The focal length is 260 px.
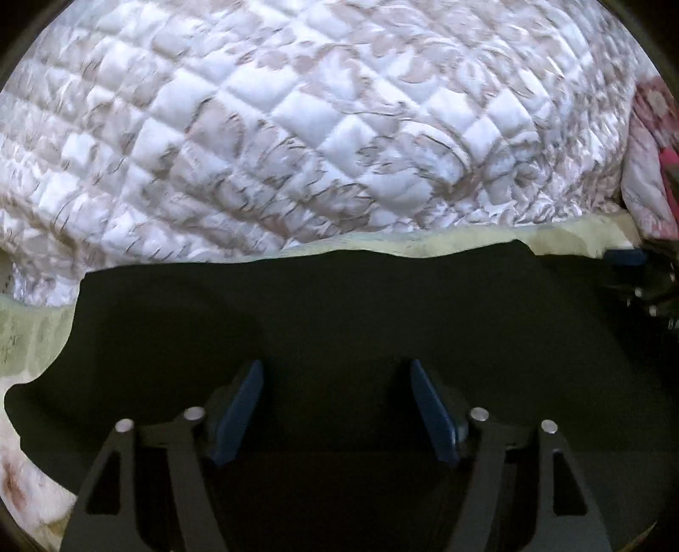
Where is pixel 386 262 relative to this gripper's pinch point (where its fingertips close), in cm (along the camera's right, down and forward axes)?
(2.7, -5.0, 0.4)

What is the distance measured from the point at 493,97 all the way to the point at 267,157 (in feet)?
0.525

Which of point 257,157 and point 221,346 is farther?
point 257,157

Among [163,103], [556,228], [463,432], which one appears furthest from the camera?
[556,228]

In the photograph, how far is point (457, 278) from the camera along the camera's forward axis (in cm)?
12.8

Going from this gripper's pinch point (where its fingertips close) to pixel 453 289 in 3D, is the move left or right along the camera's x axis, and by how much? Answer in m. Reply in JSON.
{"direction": "right", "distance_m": 0.061}

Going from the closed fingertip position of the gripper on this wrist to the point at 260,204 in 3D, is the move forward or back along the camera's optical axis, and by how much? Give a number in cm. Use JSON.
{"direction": "forward", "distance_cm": 2.1}

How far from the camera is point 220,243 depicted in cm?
16.5

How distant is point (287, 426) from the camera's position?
8.9 centimetres

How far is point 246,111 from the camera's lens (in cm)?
11.2

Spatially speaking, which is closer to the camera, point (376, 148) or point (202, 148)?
point (202, 148)

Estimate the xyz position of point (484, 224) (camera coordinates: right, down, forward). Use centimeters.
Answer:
(11.9, -5.3, 17.8)

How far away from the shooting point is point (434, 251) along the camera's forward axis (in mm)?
151

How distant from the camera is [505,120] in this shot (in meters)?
0.126

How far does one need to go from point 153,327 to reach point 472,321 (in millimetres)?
158

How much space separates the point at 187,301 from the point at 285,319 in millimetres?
52

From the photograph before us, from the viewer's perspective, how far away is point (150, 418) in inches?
3.26

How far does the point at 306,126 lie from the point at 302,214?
5.7 centimetres

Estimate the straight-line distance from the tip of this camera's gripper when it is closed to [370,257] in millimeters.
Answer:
57

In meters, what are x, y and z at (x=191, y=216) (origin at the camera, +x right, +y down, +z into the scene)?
(-0.095, -0.049, 0.147)

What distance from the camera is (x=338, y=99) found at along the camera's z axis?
0.118 meters

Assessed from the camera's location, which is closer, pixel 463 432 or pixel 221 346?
pixel 463 432

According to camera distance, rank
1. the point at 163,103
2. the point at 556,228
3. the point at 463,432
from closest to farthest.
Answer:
the point at 463,432, the point at 163,103, the point at 556,228

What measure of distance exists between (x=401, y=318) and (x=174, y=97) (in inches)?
6.78

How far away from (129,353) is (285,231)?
122 millimetres

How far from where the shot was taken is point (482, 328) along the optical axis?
0.111m

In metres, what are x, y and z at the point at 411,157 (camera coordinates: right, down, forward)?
(0.049, -0.085, 0.146)
